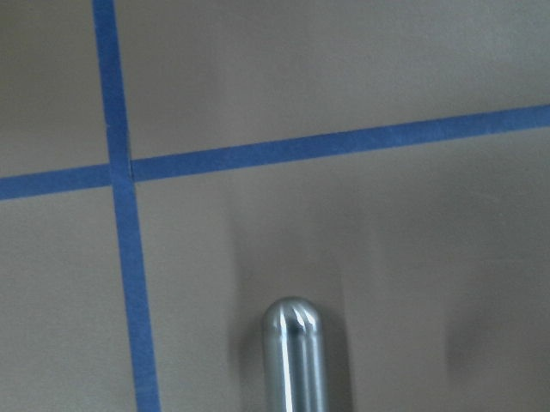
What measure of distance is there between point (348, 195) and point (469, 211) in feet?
0.170

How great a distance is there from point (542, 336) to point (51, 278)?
0.209m

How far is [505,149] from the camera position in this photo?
171 millimetres

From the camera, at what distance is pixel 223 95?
173mm

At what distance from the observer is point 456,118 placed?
0.563 feet

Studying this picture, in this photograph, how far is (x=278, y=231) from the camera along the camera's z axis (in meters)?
0.171

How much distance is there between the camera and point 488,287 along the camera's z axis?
0.552 feet

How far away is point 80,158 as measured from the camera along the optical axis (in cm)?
17.3

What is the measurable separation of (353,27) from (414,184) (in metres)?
0.073

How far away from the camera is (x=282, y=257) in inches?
6.69

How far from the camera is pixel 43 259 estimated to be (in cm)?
17.1

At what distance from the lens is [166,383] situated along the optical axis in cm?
16.8

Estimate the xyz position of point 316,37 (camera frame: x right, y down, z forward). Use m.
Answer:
(0.018, -0.074, 0.174)

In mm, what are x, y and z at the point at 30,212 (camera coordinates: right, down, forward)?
(-106, 2, 172)

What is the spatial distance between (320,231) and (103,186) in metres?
0.095

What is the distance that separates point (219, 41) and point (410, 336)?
0.494 ft

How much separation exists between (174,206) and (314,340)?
0.080m

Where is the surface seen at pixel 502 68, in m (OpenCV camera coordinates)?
(0.098, -0.061, 0.172)
